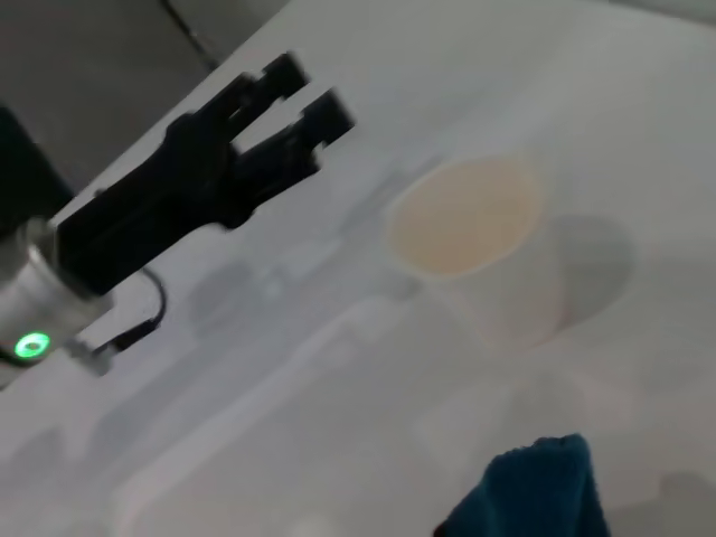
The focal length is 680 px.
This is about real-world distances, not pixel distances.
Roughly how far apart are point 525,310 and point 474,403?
0.200 ft

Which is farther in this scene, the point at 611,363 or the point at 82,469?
the point at 82,469

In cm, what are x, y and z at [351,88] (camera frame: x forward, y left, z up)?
(56.1, 1.1, 15.0)

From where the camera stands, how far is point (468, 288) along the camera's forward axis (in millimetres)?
290

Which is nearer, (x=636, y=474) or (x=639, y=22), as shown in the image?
(x=636, y=474)

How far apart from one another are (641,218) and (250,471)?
0.259 meters

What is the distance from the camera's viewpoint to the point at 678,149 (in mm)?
385

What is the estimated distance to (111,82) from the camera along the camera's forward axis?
1311 mm

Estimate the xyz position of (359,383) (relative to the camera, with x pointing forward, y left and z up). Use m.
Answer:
(0.390, 0.003, -0.065)

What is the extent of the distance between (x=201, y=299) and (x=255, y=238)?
2.35 inches

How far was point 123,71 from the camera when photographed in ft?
4.301

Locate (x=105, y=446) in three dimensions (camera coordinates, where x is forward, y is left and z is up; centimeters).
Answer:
(45.7, 17.4, -11.8)

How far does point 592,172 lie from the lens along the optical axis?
40.0 cm

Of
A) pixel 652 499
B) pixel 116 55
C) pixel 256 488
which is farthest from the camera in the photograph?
pixel 116 55

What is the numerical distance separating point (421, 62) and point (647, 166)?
0.698 ft

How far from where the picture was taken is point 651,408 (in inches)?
12.12

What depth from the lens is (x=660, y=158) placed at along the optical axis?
38.7cm

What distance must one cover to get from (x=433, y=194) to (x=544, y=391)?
11.1cm

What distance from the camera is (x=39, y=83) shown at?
1.256 metres

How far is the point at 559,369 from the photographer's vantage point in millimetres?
337

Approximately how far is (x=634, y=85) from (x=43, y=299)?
14.28 inches

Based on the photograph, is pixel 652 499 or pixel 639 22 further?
pixel 639 22

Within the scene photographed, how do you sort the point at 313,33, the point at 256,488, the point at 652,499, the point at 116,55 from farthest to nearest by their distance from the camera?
1. the point at 116,55
2. the point at 313,33
3. the point at 256,488
4. the point at 652,499
